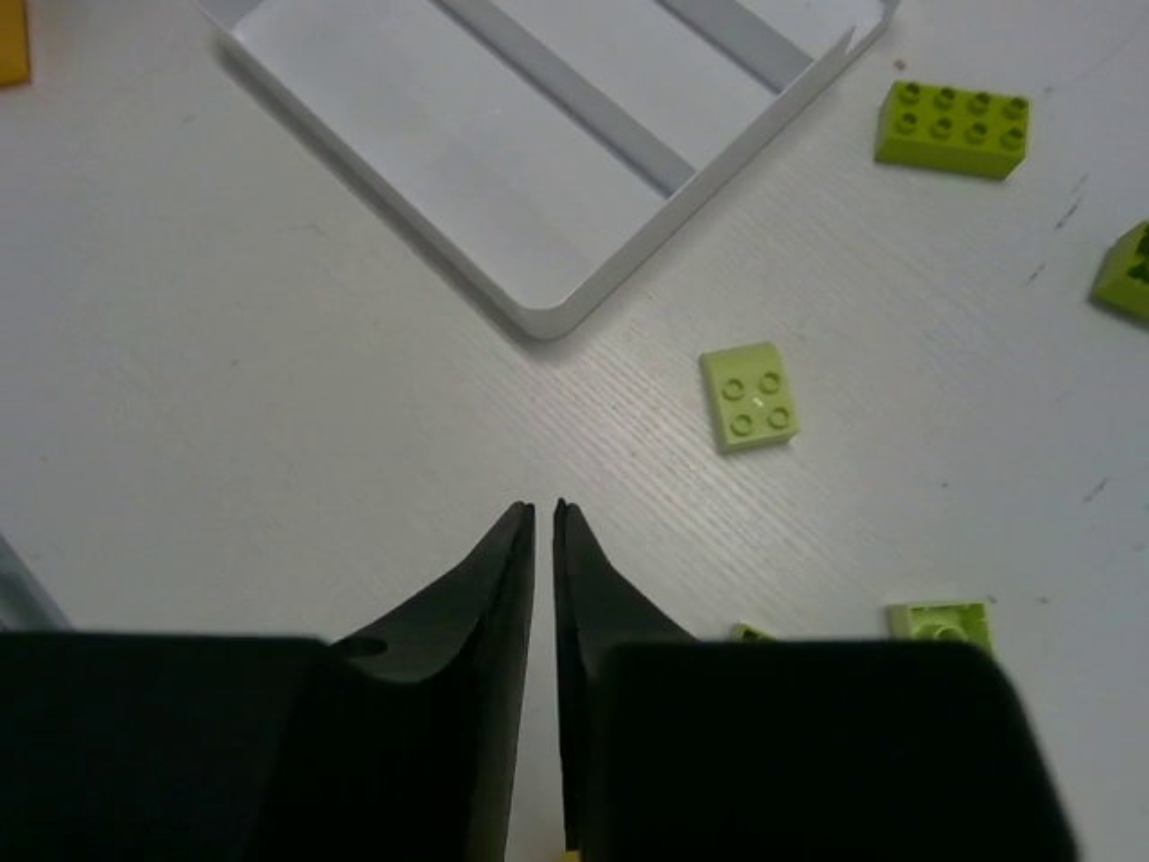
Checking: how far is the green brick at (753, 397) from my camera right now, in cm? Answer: Along the camera's viewing axis, the green brick at (753, 397) is 30.4cm out.
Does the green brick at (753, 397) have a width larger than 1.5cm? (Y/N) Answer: Y
